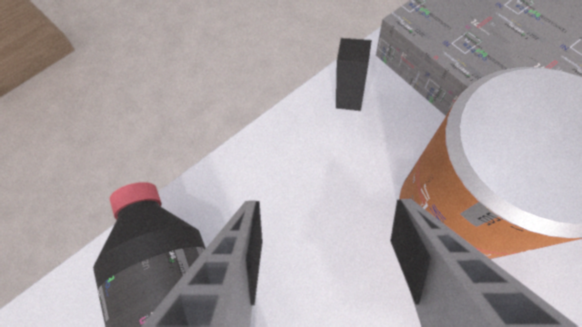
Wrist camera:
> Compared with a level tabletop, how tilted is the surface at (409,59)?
90°.
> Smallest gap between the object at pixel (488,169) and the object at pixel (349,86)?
6.3cm.
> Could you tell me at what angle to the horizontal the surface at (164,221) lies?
58°.
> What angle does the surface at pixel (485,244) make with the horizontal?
90°.
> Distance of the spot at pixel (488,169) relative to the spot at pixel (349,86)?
13.0cm.
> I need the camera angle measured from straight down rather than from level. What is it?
23°.
